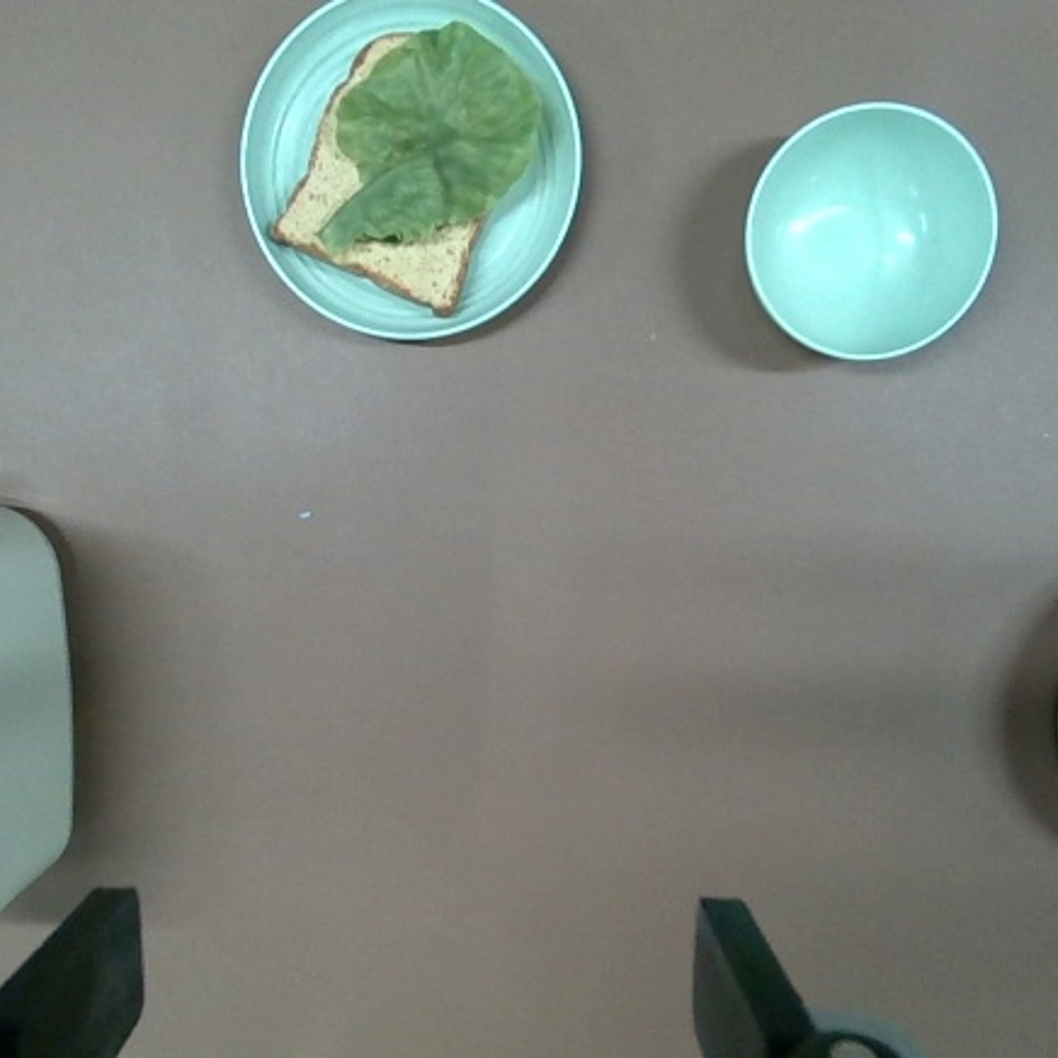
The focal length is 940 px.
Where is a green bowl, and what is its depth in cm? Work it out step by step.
Position in the image: (872, 219)
Edge pixels: (871, 103), (871, 357)
Size in the image = 357 - 103 = 254 px
Real size: about 13.6 cm
Depth = focal length * real size / size in the image = 940 * 13.6 / 254 = 50.3 cm
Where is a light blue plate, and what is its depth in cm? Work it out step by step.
Position in the image: (527, 229)
Edge pixels: (241, 169), (581, 169)
Size in the image = 581 - 241 = 340 px
Real size: about 20.0 cm
Depth = focal length * real size / size in the image = 940 * 20.0 / 340 = 55.3 cm
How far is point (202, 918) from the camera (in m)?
0.646
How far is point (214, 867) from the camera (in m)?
0.640
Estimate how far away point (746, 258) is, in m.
0.513
